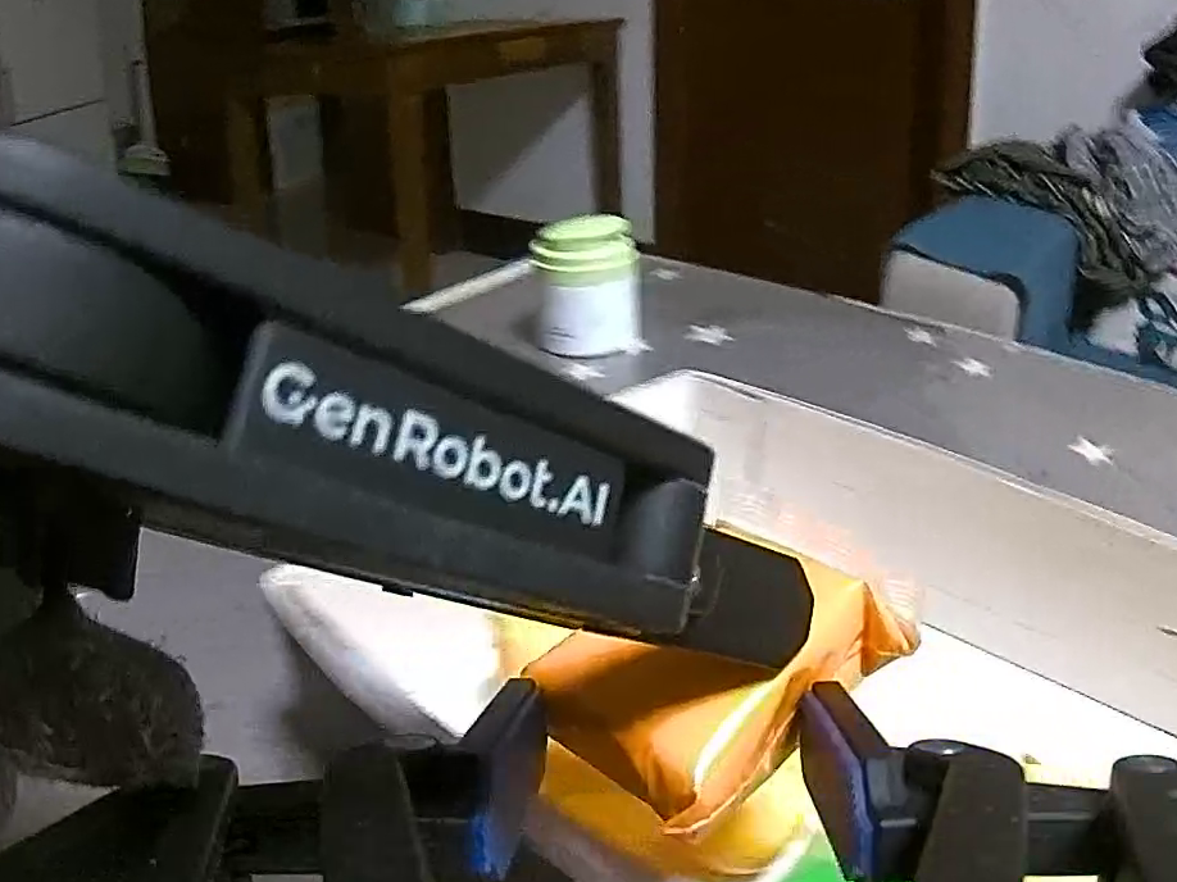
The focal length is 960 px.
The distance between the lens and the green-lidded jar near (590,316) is 55.8 cm.
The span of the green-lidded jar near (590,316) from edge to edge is 5.8 cm.
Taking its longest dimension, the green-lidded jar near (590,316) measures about 8.4 cm.
